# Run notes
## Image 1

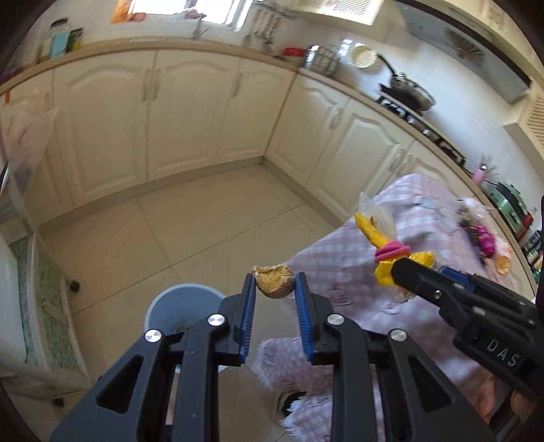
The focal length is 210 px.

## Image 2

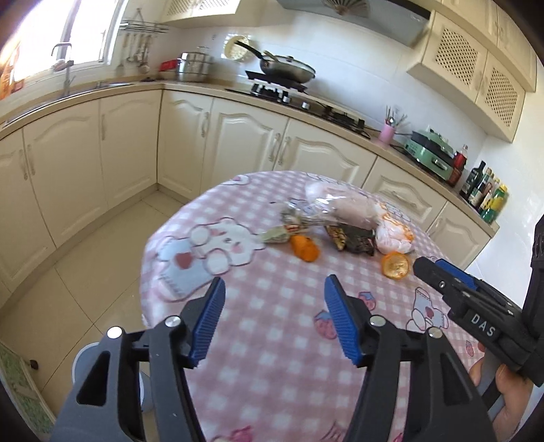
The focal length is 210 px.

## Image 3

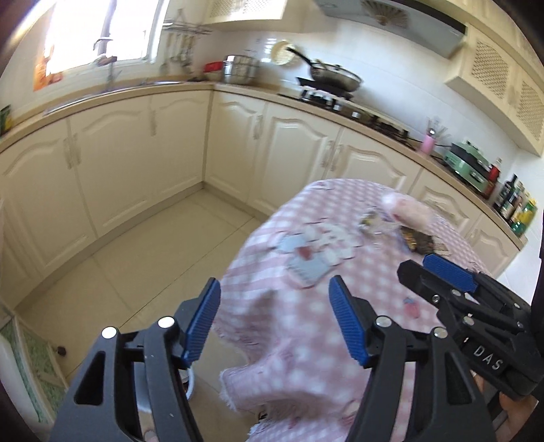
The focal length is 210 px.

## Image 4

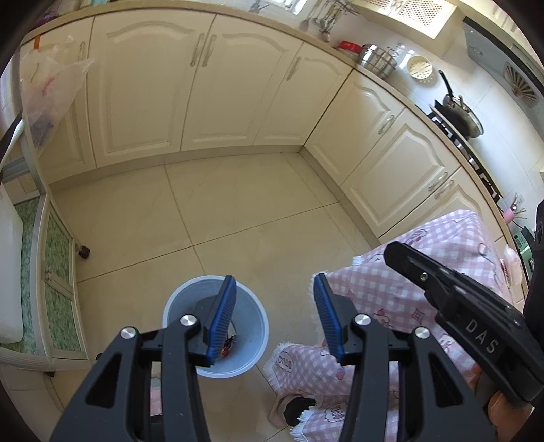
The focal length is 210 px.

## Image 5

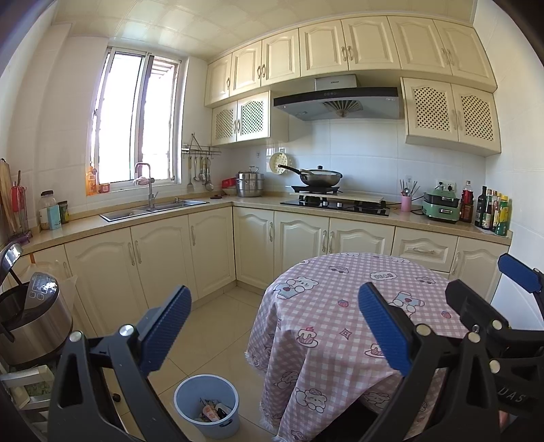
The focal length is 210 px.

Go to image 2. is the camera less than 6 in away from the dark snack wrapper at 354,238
no
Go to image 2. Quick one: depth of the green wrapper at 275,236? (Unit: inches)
about 9.6 in
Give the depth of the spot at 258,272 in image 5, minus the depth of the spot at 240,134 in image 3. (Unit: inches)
22.0 in
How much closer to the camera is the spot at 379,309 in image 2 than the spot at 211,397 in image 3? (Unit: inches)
13.7 in
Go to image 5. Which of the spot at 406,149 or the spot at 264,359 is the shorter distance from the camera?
the spot at 264,359
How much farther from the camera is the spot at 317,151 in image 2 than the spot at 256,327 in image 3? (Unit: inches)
22.4 in
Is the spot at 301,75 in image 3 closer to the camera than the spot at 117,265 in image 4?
no
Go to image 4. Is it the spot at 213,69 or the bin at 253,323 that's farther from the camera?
the spot at 213,69
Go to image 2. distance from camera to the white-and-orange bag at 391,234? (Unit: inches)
about 11.1 in
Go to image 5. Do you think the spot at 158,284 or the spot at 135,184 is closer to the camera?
the spot at 158,284
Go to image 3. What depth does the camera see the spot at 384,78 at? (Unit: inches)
about 38.6 in
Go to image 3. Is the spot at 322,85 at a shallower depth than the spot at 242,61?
yes
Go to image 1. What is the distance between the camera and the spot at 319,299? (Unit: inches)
about 3.8 in
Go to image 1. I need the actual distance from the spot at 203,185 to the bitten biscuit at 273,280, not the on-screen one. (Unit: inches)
about 46.2 in
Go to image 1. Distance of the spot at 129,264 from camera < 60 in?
yes
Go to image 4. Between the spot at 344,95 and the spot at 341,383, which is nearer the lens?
the spot at 341,383
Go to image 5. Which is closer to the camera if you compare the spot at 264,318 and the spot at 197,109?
the spot at 264,318
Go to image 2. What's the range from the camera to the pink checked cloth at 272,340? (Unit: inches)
about 6.2 in
